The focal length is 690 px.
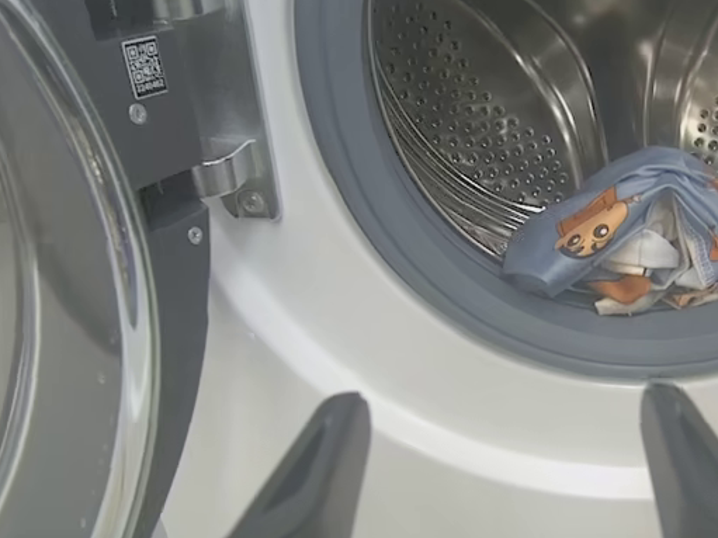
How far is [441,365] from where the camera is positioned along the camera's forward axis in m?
0.403

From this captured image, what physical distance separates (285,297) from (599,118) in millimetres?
409

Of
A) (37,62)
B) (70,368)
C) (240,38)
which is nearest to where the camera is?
(37,62)

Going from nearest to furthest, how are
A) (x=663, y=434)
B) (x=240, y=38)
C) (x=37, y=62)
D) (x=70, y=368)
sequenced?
1. (x=663, y=434)
2. (x=37, y=62)
3. (x=70, y=368)
4. (x=240, y=38)

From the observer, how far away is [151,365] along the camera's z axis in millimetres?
217

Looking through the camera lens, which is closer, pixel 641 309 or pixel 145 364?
pixel 145 364

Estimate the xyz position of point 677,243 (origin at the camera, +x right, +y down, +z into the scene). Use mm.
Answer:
(183, -16, 377)

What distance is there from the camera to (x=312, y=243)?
0.385 m

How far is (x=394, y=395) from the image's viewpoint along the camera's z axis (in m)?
0.418

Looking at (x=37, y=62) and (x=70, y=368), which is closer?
(x=37, y=62)

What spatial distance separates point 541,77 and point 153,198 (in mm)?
460

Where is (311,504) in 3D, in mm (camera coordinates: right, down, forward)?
(-6, 29, 87)

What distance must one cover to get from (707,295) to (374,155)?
218mm

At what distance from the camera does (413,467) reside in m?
0.416

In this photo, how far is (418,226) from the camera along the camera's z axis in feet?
1.205

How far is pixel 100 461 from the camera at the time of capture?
8.52 inches

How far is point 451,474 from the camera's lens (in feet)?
1.357

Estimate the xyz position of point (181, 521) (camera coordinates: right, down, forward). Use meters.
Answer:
(-0.115, 0.168, 0.480)

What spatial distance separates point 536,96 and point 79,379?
1.811 feet

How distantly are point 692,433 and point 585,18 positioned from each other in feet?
2.014

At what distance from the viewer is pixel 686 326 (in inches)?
14.47

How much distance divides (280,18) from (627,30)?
404 mm

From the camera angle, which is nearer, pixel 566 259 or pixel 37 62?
pixel 37 62
